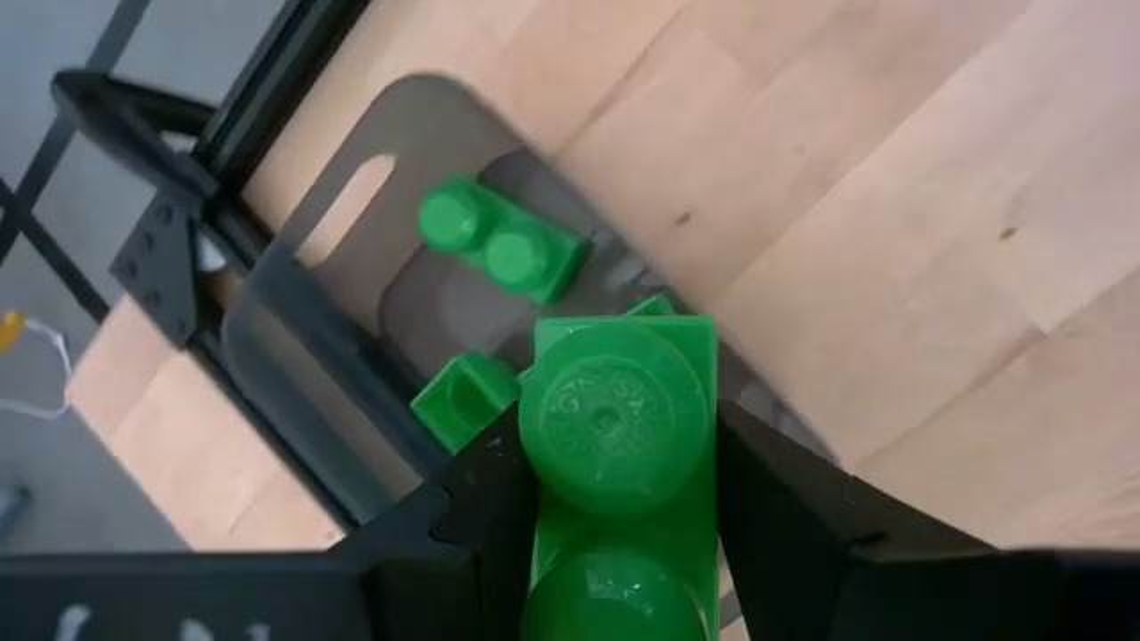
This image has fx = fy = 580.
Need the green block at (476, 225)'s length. 0.066 metres or so.
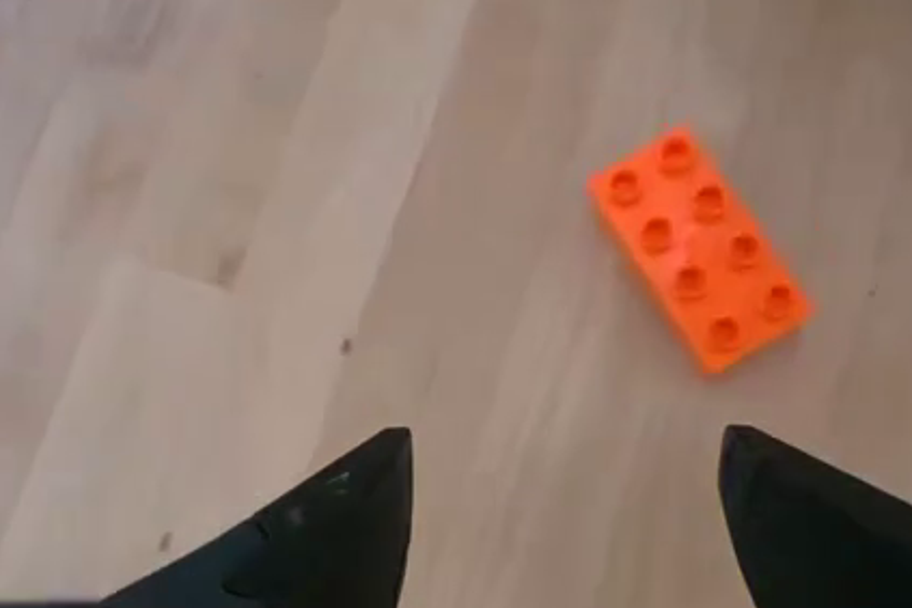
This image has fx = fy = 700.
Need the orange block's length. 0.062 metres or so.
